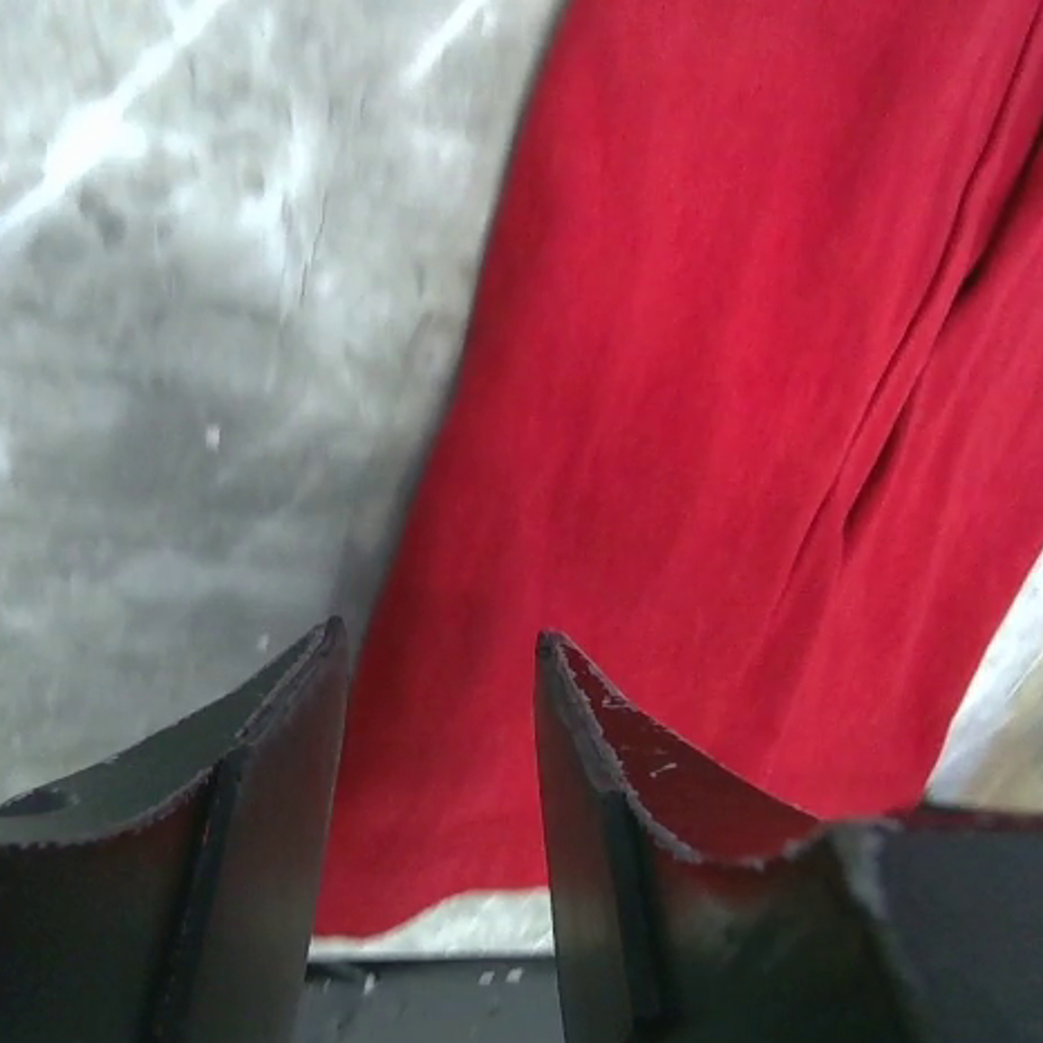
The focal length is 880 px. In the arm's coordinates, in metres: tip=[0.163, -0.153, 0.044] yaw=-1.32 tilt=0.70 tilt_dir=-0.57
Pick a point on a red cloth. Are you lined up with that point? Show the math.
Red cloth: at (746, 379)
Spot straight below the gripper: (351, 565)
Gap right in the picture ≈ 0.097 m
Gap up in the picture ≈ 0.029 m
Picture right, in the arm's axes = (cos(yaw), sin(yaw)) = (cos(-1.32), sin(-1.32)) = (0.248, -0.969)
Picture up, in the arm's axes = (-sin(yaw), cos(yaw)) = (0.969, 0.248)
Move = gap right * picture right + gap up * picture up = 0.097 * (0.248, -0.969) + 0.029 * (0.969, 0.248) = (0.052, -0.087) m
New position = tip + move = (0.163, -0.153) + (0.052, -0.087) = (0.215, -0.240) m
Distance to move = sqrt(0.052^2 + (-0.087)^2) = 0.101 m
Lined up (within 0.02 m)? 0.101 >= 0.02, so no
